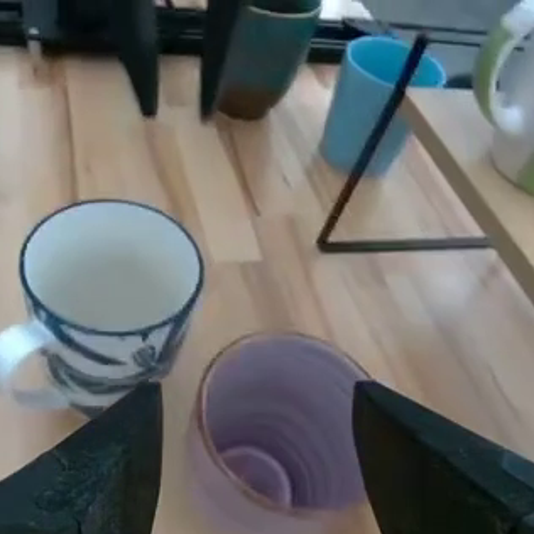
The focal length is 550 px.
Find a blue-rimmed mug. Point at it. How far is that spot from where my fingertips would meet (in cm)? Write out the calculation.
Where the fingertips would meet: at (266, 401), depth ≈ 10.9 cm
Blue-rimmed mug: at (112, 269), depth ≈ 30.0 cm
Forward = object depth - fingertip depth = 30.0 - 10.9 = 19.1 cm
Right of the fingertips ≈ -6.5 cm
Down from the fingertips ≈ -3.9 cm
Total distance = sqrt(forward^2 + right^2 + down^2) = sqrt(19.1^2 + (-6.5)^2 + (-3.9)^2) = 20.5 cm
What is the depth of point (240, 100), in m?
0.521
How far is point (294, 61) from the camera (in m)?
0.498
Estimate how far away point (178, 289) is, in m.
0.285
